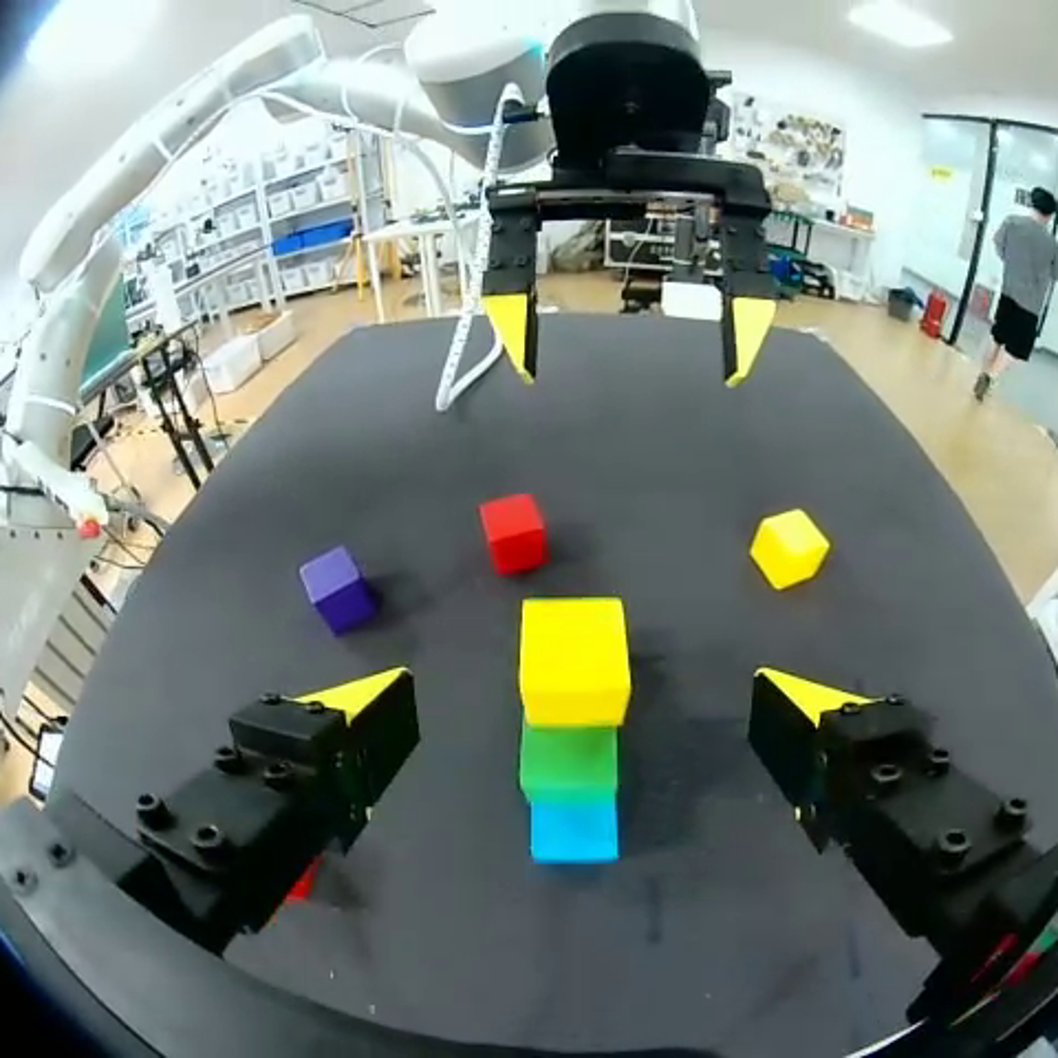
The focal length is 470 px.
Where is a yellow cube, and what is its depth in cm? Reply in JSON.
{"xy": [574, 660], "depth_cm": 12.4}
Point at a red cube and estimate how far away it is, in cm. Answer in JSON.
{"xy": [514, 530], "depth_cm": 24.5}
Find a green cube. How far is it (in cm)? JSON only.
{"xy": [565, 761], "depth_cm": 12.9}
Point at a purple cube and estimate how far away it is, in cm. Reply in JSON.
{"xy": [333, 583], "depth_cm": 20.9}
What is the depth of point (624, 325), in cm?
54.8
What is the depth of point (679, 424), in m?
0.381
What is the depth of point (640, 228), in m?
3.091
